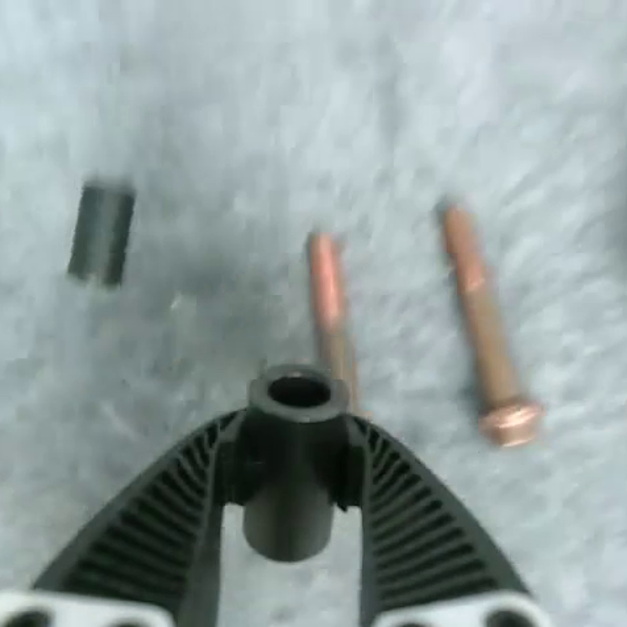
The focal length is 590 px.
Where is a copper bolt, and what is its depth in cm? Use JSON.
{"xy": [510, 420], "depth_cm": 16.7}
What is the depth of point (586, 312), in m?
0.181
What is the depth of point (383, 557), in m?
0.088
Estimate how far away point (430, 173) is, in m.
0.199
